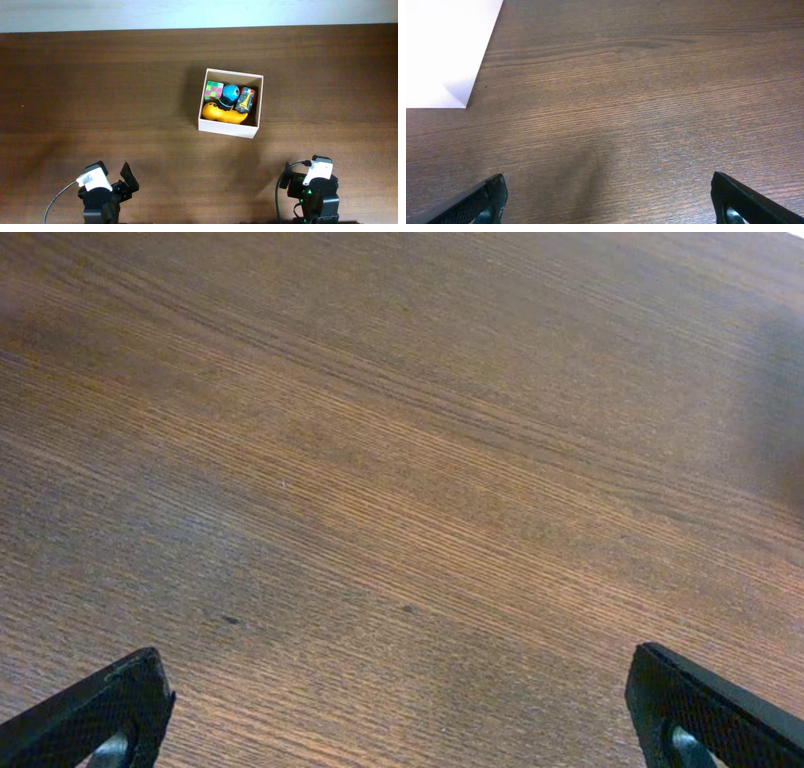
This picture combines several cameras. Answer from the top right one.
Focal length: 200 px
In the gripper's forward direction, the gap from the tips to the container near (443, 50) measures 11.6 centimeters.
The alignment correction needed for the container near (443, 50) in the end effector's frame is 14.7 centimeters left and 4.6 centimeters up.
